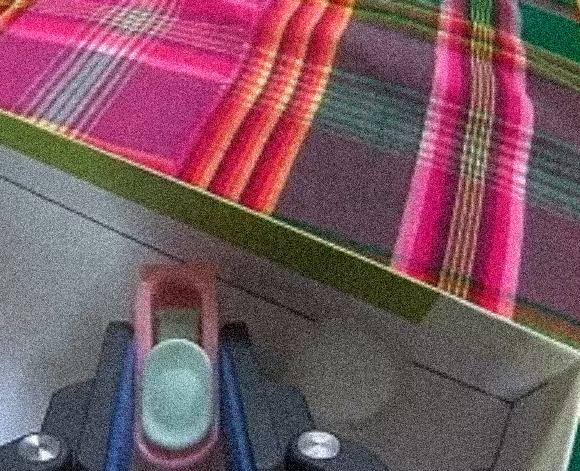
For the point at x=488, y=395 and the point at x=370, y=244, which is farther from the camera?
The point at x=370, y=244.
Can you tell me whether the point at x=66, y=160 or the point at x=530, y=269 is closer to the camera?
The point at x=66, y=160.
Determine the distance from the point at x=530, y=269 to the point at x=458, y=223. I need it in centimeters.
2.7 cm.
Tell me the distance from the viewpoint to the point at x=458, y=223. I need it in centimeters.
16.2 cm.
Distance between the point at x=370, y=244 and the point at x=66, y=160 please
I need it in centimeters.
8.6 cm.
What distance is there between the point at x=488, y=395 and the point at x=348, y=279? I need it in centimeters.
5.2 cm.
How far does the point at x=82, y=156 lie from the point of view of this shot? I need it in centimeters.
12.2 cm.
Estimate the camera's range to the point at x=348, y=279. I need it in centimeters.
11.8 cm.
